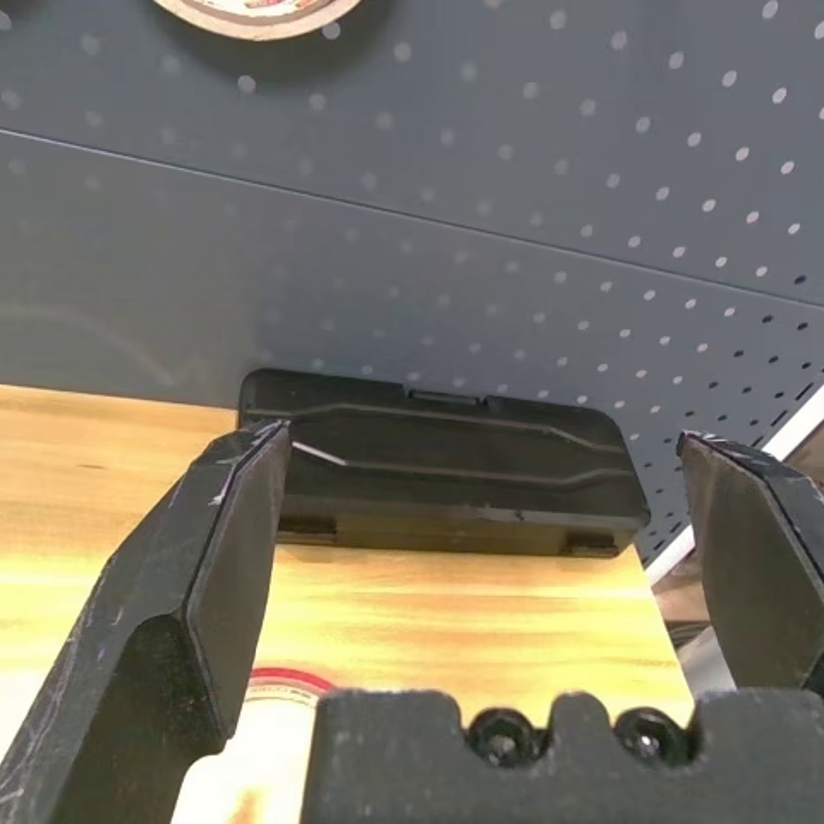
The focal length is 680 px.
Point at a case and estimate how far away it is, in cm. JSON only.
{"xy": [443, 483], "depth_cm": 30.5}
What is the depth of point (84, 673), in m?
0.067
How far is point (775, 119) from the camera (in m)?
0.269
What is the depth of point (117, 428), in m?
0.320
